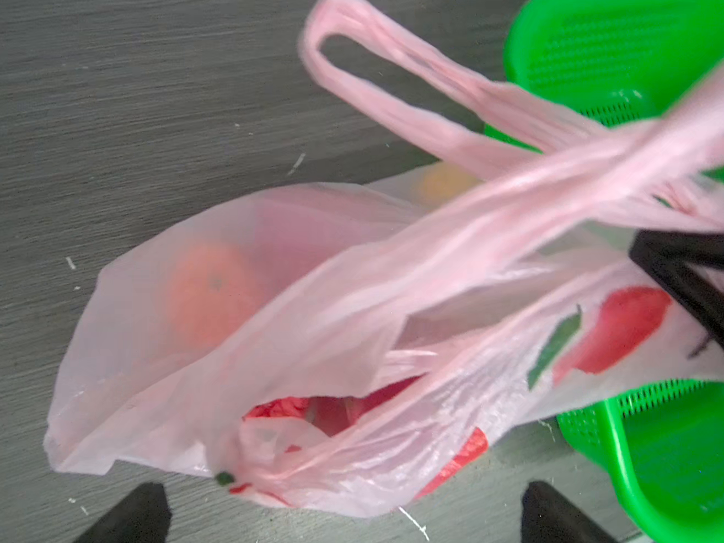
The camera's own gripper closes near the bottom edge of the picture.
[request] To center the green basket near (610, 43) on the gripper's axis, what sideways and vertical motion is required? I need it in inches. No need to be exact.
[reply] Move the gripper 9 inches right and 5 inches up.
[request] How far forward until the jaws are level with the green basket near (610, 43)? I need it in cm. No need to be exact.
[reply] About 31 centimetres along the axis.
